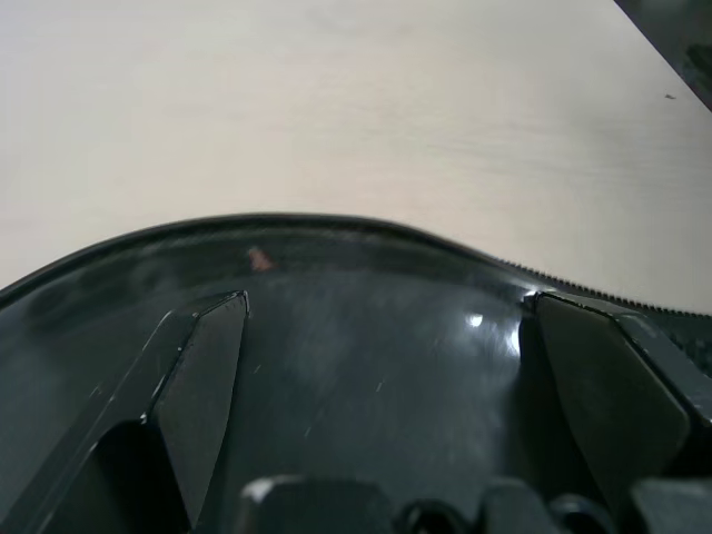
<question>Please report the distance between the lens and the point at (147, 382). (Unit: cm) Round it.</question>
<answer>About 6 cm.</answer>
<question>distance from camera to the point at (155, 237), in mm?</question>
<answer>Somewhere near 122 mm.</answer>
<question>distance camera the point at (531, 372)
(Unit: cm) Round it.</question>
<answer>Its depth is about 10 cm.</answer>
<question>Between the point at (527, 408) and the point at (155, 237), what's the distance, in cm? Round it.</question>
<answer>They're about 11 cm apart.</answer>
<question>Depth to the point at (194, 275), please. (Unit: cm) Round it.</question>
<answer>11 cm, roughly.</answer>
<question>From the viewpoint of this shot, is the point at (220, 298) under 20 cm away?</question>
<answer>yes</answer>
